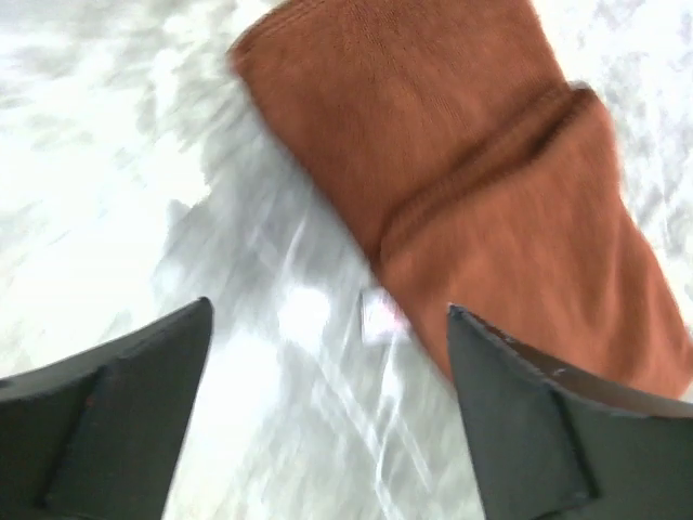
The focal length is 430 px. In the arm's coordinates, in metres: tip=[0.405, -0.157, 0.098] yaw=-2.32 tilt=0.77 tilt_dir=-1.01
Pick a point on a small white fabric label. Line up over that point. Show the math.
Small white fabric label: at (383, 322)
Where the gripper would land: (298, 274)
Error right in the picture ≈ 0.050 m
Error up in the picture ≈ -0.030 m
Picture right, in the arm's axes = (cos(yaw), sin(yaw)) = (cos(-2.32), sin(-2.32)) = (-0.681, -0.732)
Picture up, in the arm's axes = (-sin(yaw), cos(yaw)) = (0.732, -0.681)
Move = error right * picture right + error up * picture up = 0.050 * (-0.681, -0.732) + (-0.030) * (0.732, -0.681) = (-0.056, -0.016) m
Target = tip + move = (0.405, -0.157) + (-0.056, -0.016) = (0.349, -0.173) m
Length of the move = sqrt((-0.056)^2 + (-0.016)^2) = 0.058 m
Lined up before the move (within 0.02 m)? 0.058 >= 0.02, so no
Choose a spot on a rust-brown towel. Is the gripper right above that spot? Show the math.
Rust-brown towel: at (431, 114)
Where the gripper would land: (298, 274)
Error right in the picture ≈ 0.072 m
Error up in the picture ≈ 0.086 m
Picture right, in the arm's axes = (cos(yaw), sin(yaw)) = (cos(-2.32), sin(-2.32)) = (-0.681, -0.732)
Picture up, in the arm's axes = (-sin(yaw), cos(yaw)) = (0.732, -0.681)
Move = error right * picture right + error up * picture up = 0.072 * (-0.681, -0.732) + 0.086 * (0.732, -0.681) = (0.014, -0.111) m
Target = tip + move = (0.405, -0.157) + (0.014, -0.111) = (0.419, -0.268) m
Length of the move = sqrt(0.014^2 + (-0.111)^2) = 0.112 m
Lined up (within 0.02 m)? 0.112 >= 0.02, so no
